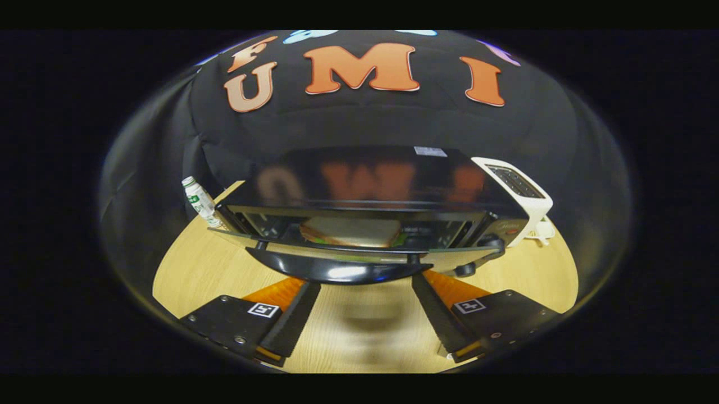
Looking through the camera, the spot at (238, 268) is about 32.0 cm away.
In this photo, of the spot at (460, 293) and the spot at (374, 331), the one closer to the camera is the spot at (460, 293).
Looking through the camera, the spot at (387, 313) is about 23.9 cm away.
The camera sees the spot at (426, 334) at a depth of 20.0 cm.
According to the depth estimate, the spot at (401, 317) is 23.0 cm from the camera.
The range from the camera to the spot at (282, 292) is 10.1 cm.
